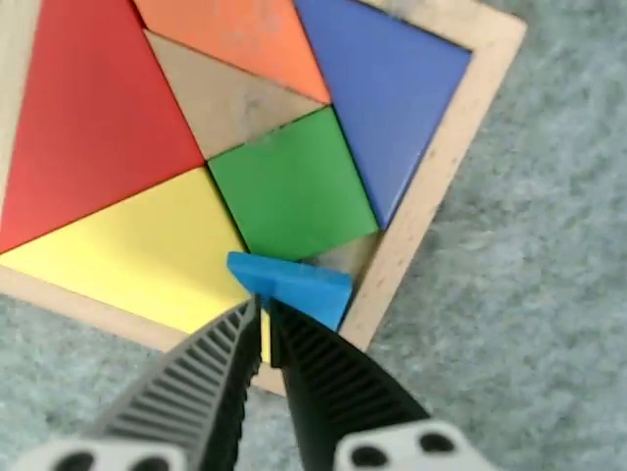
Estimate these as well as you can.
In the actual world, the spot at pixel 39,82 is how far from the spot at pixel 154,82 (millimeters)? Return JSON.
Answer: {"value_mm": 31}
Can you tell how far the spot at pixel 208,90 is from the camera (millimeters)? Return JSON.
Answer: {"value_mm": 114}
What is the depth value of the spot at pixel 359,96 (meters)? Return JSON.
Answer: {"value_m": 0.113}
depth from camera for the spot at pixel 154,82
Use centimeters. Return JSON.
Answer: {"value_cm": 11.3}
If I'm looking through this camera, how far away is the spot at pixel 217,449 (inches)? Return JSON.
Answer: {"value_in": 3.1}
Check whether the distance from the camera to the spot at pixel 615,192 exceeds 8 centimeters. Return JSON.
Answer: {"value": true}
